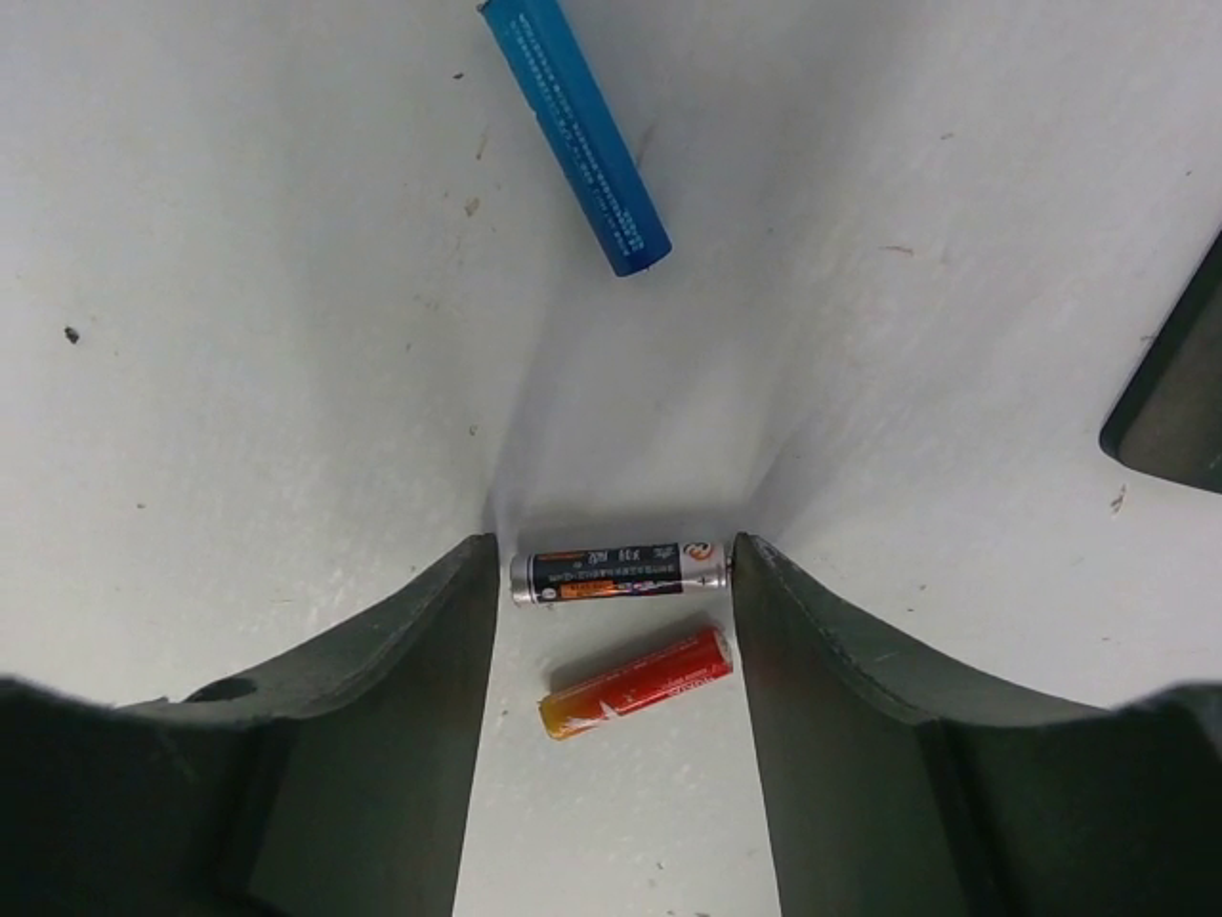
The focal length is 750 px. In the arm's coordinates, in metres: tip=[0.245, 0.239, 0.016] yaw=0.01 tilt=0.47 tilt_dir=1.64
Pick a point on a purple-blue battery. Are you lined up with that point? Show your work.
Purple-blue battery: at (531, 29)
Where the gripper would land: (613, 547)
Offset right in the picture ≈ -0.010 m
Offset up in the picture ≈ 0.090 m
Picture right, in the arm's axes = (cos(yaw), sin(yaw)) = (cos(0.01), sin(0.01)) = (1.000, 0.010)
Picture up, in the arm's axes = (-sin(yaw), cos(yaw)) = (-0.010, 1.000)
Move = offset right × picture right + offset up × picture up = -0.010 × (1.000, 0.010) + 0.090 × (-0.010, 1.000) = (-0.011, 0.090) m
Goal = tip + move = (0.245, 0.239) + (-0.011, 0.090) = (0.234, 0.329) m
Distance to move = √((-0.011)² + 0.090²) = 0.091 m
Lined up (within 0.02 m)? 0.091 ≥ 0.02, so no
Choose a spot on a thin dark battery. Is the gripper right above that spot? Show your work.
Thin dark battery: at (673, 568)
Where the gripper would land: (613, 547)
Offset right in the picture ≈ 0.012 m
Offset up in the picture ≈ -0.002 m
Picture right, in the arm's axes = (cos(yaw), sin(yaw)) = (cos(0.01), sin(0.01)) = (1.000, 0.010)
Picture up, in the arm's axes = (-sin(yaw), cos(yaw)) = (-0.010, 1.000)
Move = offset right × picture right + offset up × picture up = 0.012 × (1.000, 0.010) + (-0.002) × (-0.010, 1.000) = (0.012, -0.002) m
Goal = tip + move = (0.245, 0.239) + (0.012, -0.002) = (0.257, 0.237) m
Distance to move = √(0.012² + (-0.002)²) = 0.012 m
Lined up (within 0.02 m)? 0.012 < 0.02, so yes
